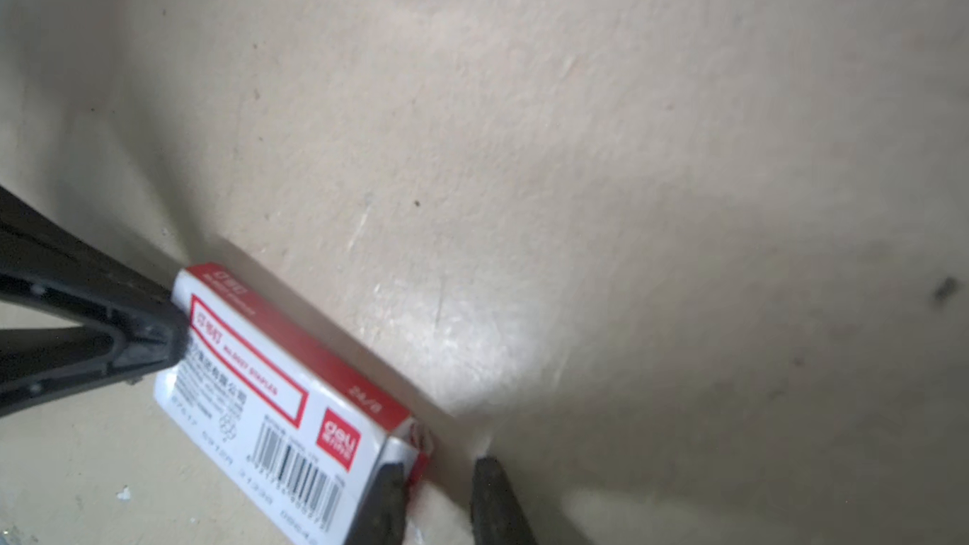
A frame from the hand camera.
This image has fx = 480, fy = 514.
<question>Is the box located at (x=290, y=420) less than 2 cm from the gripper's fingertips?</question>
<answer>nope</answer>
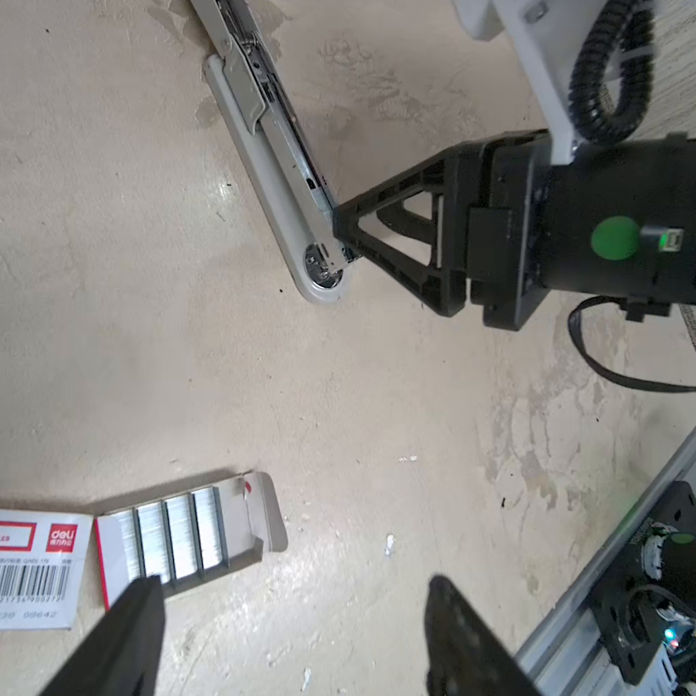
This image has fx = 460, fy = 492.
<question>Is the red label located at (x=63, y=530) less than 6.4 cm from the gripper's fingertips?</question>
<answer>nope</answer>
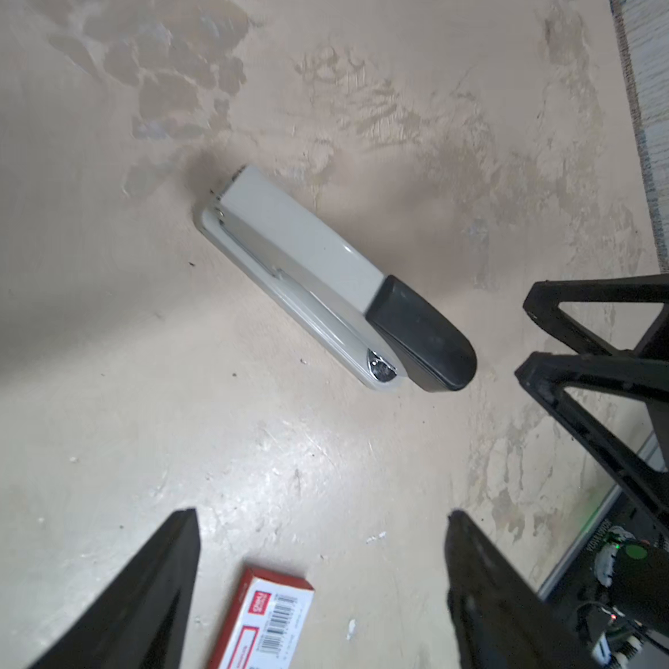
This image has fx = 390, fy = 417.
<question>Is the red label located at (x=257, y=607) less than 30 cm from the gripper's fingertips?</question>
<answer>yep</answer>
